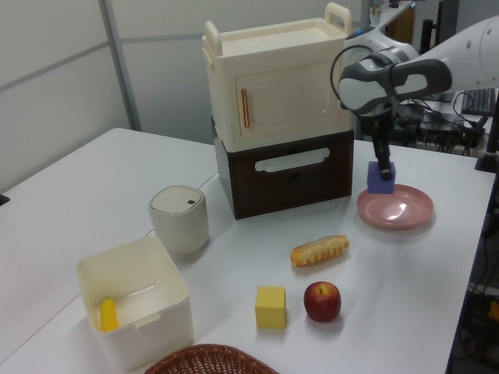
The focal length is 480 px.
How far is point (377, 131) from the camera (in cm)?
109.2
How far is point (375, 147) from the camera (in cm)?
113.0
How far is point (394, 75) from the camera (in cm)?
83.9
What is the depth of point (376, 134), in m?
1.097
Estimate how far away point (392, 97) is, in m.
0.865
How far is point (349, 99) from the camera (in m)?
0.940
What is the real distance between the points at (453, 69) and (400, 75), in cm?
9.2
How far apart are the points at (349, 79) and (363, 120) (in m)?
0.194
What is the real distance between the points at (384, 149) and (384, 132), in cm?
4.0
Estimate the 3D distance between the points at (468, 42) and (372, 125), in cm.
36.2
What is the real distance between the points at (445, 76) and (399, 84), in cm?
8.5
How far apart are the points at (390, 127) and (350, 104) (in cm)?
19.5
